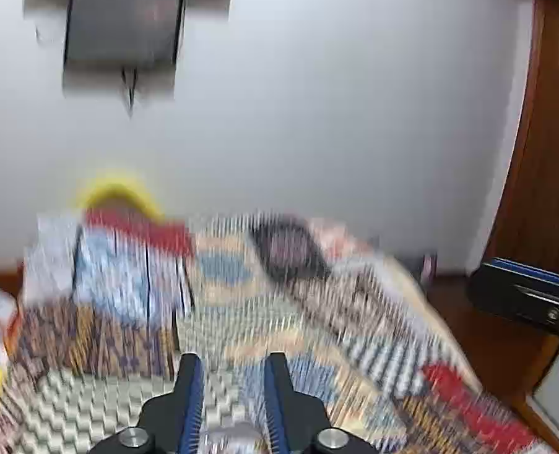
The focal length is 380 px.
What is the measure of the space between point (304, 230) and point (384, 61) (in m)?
1.070

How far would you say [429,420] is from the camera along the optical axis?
407 mm

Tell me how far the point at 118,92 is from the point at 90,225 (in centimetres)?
78.0

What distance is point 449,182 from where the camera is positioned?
6.384 feet

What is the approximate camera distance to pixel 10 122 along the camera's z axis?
1.107 meters

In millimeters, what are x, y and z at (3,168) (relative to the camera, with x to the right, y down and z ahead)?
(-1027, -255, 1154)

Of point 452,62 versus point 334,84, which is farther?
point 452,62

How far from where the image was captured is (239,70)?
136.6cm

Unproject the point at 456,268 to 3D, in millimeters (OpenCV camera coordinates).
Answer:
(1147, 239, 2258)

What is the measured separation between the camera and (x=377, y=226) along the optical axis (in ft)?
6.188

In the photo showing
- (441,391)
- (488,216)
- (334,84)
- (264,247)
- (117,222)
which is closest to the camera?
(441,391)

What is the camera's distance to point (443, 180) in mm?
1930

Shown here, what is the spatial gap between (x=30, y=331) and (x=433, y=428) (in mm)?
579

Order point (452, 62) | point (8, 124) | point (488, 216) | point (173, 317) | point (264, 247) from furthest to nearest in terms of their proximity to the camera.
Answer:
1. point (488, 216)
2. point (452, 62)
3. point (8, 124)
4. point (264, 247)
5. point (173, 317)

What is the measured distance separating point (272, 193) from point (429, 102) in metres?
0.914

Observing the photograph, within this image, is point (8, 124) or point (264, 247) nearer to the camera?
point (264, 247)

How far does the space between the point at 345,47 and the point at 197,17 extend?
618 millimetres

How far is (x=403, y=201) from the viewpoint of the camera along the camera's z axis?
1.881 meters

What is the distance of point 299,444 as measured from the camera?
75 mm

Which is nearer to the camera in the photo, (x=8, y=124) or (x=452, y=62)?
(x=8, y=124)

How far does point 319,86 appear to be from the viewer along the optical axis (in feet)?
4.929

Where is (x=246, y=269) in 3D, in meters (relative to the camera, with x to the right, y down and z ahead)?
(-0.072, 0.091, 0.814)

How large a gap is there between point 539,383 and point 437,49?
154.0 centimetres
